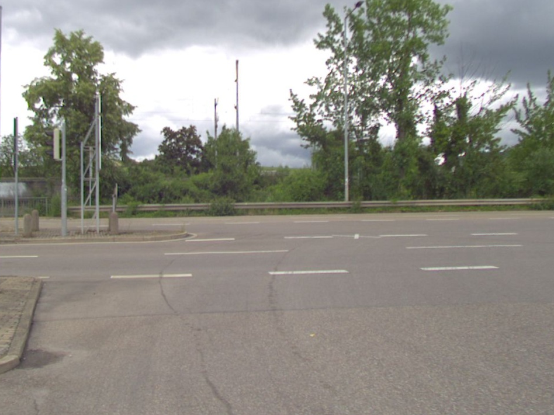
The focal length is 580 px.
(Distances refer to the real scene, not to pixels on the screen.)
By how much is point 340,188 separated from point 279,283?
27.6m

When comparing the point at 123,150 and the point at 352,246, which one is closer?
the point at 352,246

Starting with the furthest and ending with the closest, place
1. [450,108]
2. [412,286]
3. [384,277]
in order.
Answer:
1. [450,108]
2. [384,277]
3. [412,286]

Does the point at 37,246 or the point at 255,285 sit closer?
the point at 255,285

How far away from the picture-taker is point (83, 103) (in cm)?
3209

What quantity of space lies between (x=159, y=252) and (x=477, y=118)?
1118 inches

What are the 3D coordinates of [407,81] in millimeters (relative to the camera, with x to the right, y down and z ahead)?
(7397, -7130, 35186)

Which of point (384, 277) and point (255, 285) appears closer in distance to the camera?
point (255, 285)

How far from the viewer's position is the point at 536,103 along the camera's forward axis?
40708 mm

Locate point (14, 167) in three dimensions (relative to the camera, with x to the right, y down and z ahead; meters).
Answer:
(-26.81, -4.02, 56.47)

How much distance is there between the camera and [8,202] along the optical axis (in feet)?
118

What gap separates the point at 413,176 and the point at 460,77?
6739 mm

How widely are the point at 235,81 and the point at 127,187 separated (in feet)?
35.1

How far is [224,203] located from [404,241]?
55.3 feet

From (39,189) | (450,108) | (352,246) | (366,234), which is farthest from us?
(450,108)

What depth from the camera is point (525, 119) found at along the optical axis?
131 feet

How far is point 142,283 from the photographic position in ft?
30.1

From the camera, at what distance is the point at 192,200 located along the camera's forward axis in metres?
31.7

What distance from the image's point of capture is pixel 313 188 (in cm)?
3461

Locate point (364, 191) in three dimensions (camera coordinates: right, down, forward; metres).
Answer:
(5.10, -0.91, 36.05)

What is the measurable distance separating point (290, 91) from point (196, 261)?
24585 millimetres

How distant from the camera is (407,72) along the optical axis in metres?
35.4

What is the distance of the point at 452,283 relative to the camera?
9337mm
